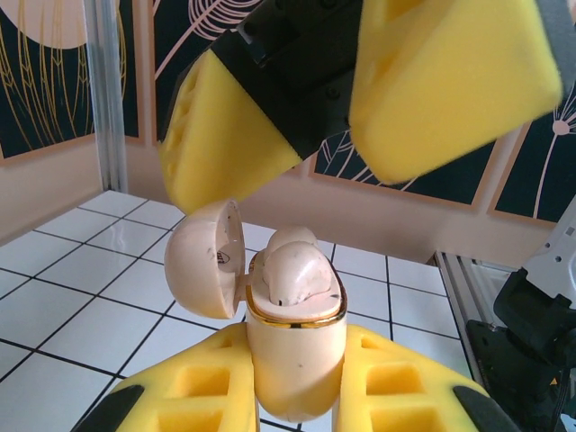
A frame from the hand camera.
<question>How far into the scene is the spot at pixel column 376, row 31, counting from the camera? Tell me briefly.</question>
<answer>Looking through the camera, the spot at pixel column 376, row 31 is about 6.5 cm away.</answer>
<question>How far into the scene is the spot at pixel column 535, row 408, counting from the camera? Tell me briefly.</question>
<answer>Looking through the camera, the spot at pixel column 535, row 408 is about 39.9 cm away.</answer>
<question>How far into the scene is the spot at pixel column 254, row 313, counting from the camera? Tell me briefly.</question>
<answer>Looking through the camera, the spot at pixel column 254, row 313 is about 7.1 cm away.</answer>
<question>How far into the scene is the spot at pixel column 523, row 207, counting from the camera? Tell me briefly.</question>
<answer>Looking through the camera, the spot at pixel column 523, row 207 is about 66.0 cm away.</answer>
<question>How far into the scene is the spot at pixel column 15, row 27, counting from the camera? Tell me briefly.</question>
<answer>Looking through the camera, the spot at pixel column 15, row 27 is about 53.8 cm away.</answer>
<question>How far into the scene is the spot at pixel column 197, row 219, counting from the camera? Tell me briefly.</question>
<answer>Looking through the camera, the spot at pixel column 197, row 219 is about 7.7 cm away.</answer>
